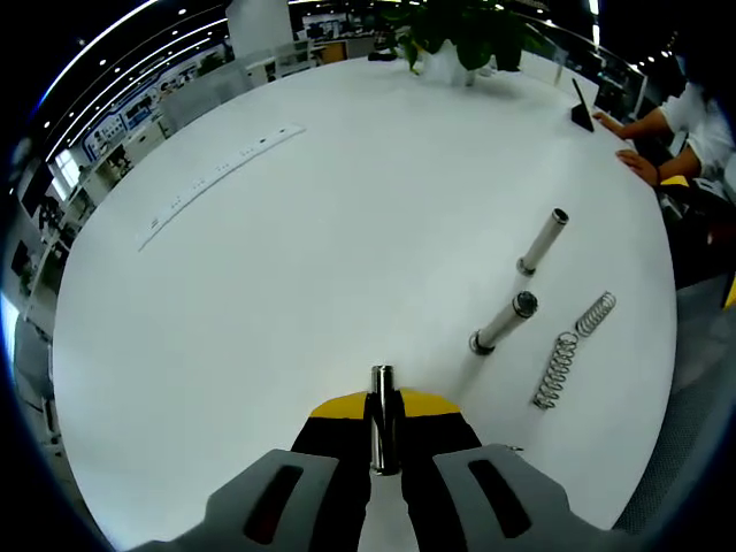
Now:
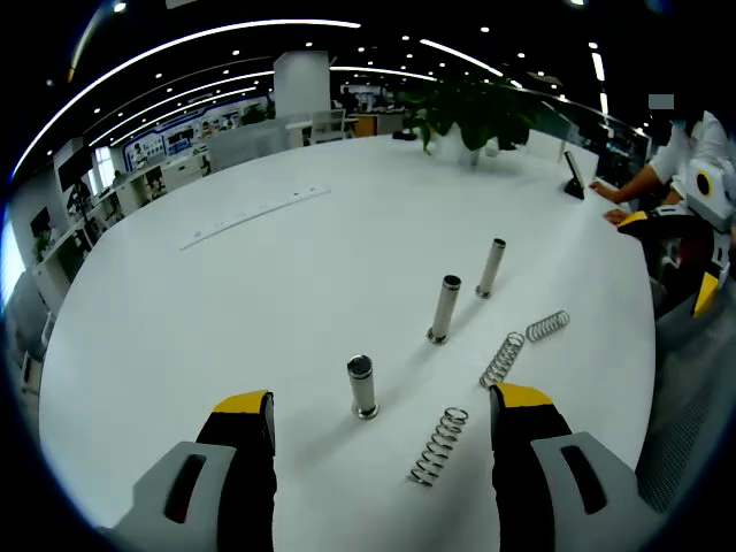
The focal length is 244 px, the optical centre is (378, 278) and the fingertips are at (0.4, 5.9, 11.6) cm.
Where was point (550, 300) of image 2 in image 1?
[589, 275]
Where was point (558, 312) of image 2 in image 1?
[603, 294]
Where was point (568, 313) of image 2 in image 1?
[613, 294]
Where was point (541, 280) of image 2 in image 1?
[578, 244]
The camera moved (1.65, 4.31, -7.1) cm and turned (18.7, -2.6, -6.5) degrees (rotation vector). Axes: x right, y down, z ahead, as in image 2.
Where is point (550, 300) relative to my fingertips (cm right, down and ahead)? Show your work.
Same point in image 1: (589, 275)
Lens distortion: noticeable, but triangulation still works here
Corrected for the turn = (589, 275) rotated by (-18.7, 2.6, 6.5) degrees = (619, 387)
Disparity in y = 387 - 300 = 87 px
Pixels from centre = 387 - 278 = 109 px
Depth = (focal length * move down - pixels from centre * move ahead) / disparity = (244 * 4.31 - 109 * (-7.1)) / 87 = (1051.64 - (-773.9)) / 87 = 1825.54 / 87 = 21.0 cm
Right of the camera ~ 18.1 cm
Down from the camera ~ 2.3 cm
From the fingertips = (right, down, depth) - fingertips = (18.1, 2.3, 21.0) - (0.4, 5.9, 11.6) = (17.7, -3.6, 9.4) cm
Between the fingers? no
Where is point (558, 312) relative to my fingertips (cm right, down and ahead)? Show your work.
Same point in image 1: (603, 294)
Lens distortion: noticeable, but triangulation still works here
Corrected for the turn = (603, 294) rotated by (-18.7, 2.6, 6.5) degrees = (641, 413)
Disparity in y = 413 - 312 = 101 px
Pixels from centre = 413 - 278 = 135 px
Depth = (focal length * move down - pixels from centre * move ahead) / disparity = (244 * 4.31 - 135 * (-7.1)) / 101 = (1051.64 - (-958.5)) / 101 = 2010.14 / 101 = 19.9 cm
Right of the camera ~ 18.4 cm
Down from the camera ~ 3.5 cm
From the fingertips = (right, down, depth) - fingertips = (18.4, 3.5, 19.9) - (0.4, 5.9, 11.6) = (18.0, -2.4, 8.3) cm
Between the fingers? no
